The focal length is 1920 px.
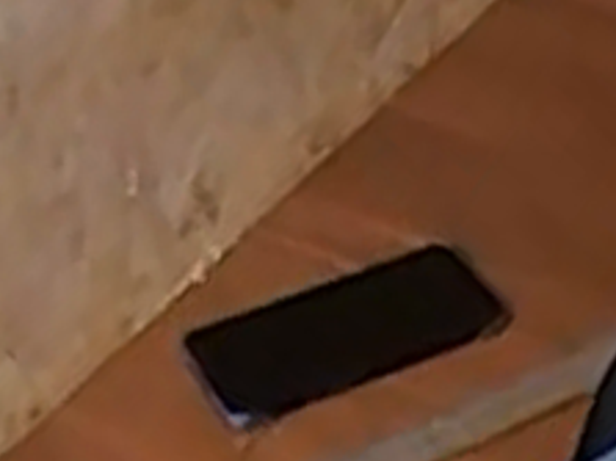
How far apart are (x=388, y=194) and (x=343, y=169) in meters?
0.035

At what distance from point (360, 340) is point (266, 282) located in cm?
8.3

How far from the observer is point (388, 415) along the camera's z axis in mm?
926

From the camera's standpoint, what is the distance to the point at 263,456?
0.906 meters

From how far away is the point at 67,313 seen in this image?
937 mm

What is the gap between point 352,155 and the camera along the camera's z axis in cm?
109.8

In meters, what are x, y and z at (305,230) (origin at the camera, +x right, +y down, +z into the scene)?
(-0.001, 0.000, 1.052)

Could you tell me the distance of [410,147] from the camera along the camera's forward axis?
1103 mm

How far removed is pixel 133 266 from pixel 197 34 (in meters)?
0.121

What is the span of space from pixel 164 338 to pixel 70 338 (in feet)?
0.172

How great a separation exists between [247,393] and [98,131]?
0.146 metres

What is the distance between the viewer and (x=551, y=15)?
3.830 ft

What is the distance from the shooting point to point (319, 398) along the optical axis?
3.061 feet

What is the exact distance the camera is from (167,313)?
1.002 m

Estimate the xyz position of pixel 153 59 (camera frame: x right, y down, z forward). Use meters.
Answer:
(-0.074, -0.082, 0.931)

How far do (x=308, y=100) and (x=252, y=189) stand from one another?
5.9 cm

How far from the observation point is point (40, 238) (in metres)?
0.903

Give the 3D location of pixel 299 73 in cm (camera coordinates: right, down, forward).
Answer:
(-0.4, -8.4, 103.5)
